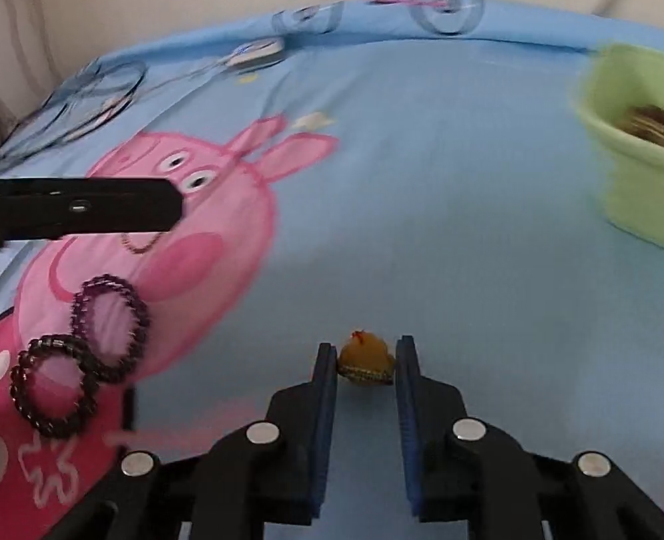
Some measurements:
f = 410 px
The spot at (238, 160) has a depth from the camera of 10 inches.
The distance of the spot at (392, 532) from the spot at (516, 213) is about 6 inches.
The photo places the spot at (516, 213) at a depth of 7 inches.
